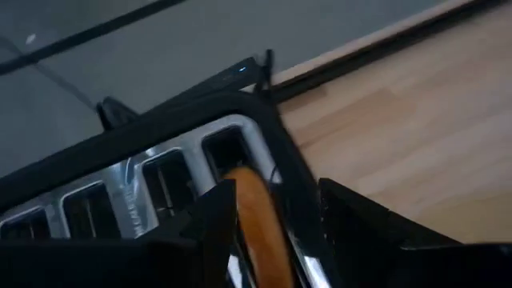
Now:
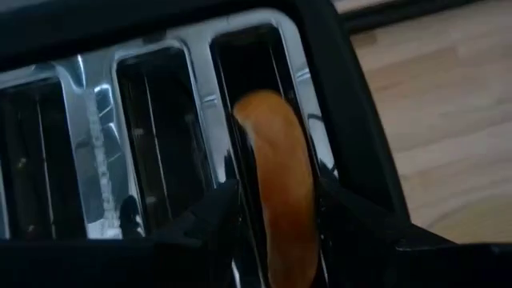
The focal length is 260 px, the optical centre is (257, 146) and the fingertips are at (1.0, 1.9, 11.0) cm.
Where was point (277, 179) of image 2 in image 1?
[255, 227]
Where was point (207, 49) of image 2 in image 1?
[198, 147]
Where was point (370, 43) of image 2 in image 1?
[323, 95]
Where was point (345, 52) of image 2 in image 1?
[280, 135]
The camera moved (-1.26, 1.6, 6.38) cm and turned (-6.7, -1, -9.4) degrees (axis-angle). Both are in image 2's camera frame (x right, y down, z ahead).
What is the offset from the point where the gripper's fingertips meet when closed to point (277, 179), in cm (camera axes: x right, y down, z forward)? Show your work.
Same point in image 1: (255, 227)
Lens distortion: small
With the camera's turn undone = (255, 227) rotated by (6.7, 1, 9.4) degrees = (249, 194)
Parallax in x = 249 - 277 = -28 px
Pixels from centre = 249 - 257 = -8 px
Depth = (focal length × move right - pixels from centre × move ahead) / parallax = (260 × (-1.26) - (-8) × 6.38) / (-28) = (-327.6 - (-51.04)) / (-28) = -276.56 / (-28) = 9.9 cm
Right of the camera = (x - centre x) × depth / focal length = (277 - 257) × 9.9 / 260 = 0.8 cm
Down from the camera = (y - centre y) × depth / focal length = (179 - 146) × 9.9 / 260 = 1.3 cm
Offset = (right, down, depth) - fingertips = (0.8, 1.3, 9.9) - (1.0, 1.9, 11.0) = (-0.2, -0.6, -1.1) cm
Between the fingers? yes
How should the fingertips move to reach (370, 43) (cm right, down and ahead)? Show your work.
Same point in image 1: (323, 95)
Lens distortion: small
With the camera's turn undone = (323, 95) rotated by (6.7, 1, 9.4) degrees = (340, 75)
Parallax in y = 75 - 43 = 32 px
Pixels from centre = 75 - 146 = -71 px
Depth = (focal length × move down - pixels from centre × move ahead) / parallax = (260 × 1.6 - (-71) × 6.38) / 32 = (416 - (-452.98)) / 32 = 868.98 / 32 = 27.2 cm
Right of the camera ≈ 12.0 cm
Down from the camera ≈ -10.9 cm
Offset = (right, down, depth) - fingertips = (12.0, -10.9, 27.2) - (1.0, 1.9, 11.0) = (11.0, -12.8, 16.2) cm
Between the fingers? no
